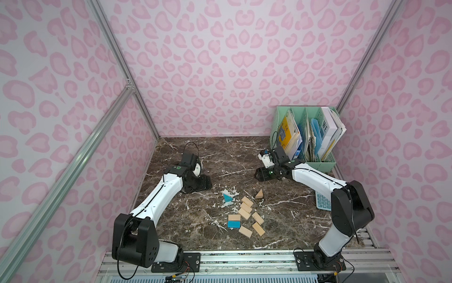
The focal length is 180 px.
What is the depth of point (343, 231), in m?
0.49
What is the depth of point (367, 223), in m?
0.48
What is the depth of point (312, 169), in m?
0.61
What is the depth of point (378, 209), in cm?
83.8
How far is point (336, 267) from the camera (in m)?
0.73
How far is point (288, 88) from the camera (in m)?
1.01
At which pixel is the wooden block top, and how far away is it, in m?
(245, 200), 0.922 m
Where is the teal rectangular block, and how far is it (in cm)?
(230, 224), 84.4 cm
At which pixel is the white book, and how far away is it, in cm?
(334, 129), 90.3 cm
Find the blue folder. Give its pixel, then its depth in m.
(316, 127), 0.922 m
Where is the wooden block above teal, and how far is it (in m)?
(232, 218), 0.864 m
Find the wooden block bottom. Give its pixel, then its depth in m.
(244, 231), 0.828 m
